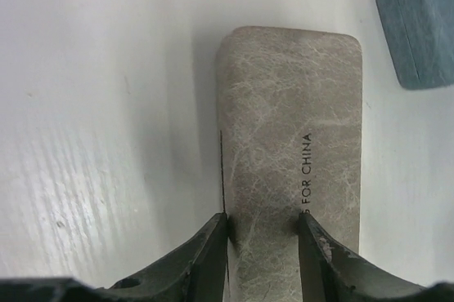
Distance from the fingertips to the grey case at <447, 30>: 0.137 m.
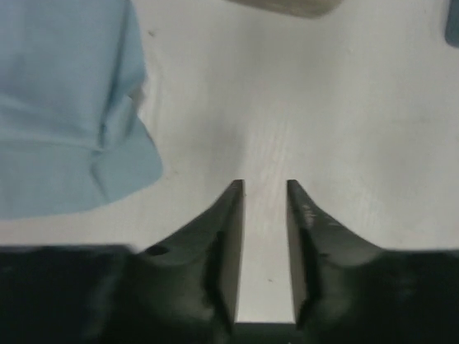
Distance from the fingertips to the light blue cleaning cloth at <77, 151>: 0.107 m.
